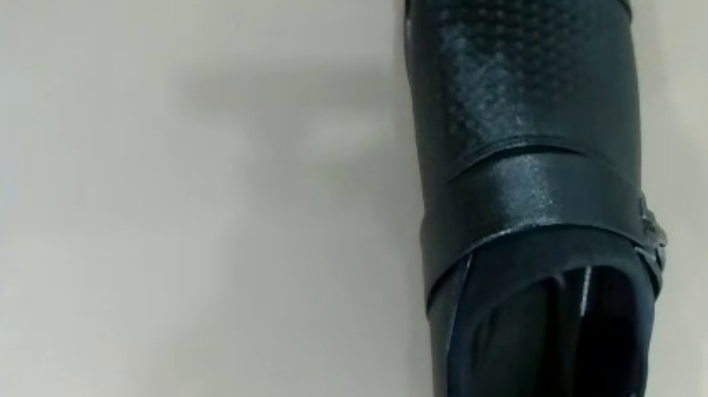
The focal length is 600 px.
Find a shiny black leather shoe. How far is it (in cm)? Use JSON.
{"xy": [541, 236], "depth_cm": 15.8}
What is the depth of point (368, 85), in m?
0.23
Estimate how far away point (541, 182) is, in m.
0.16
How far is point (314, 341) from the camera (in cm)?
25.6
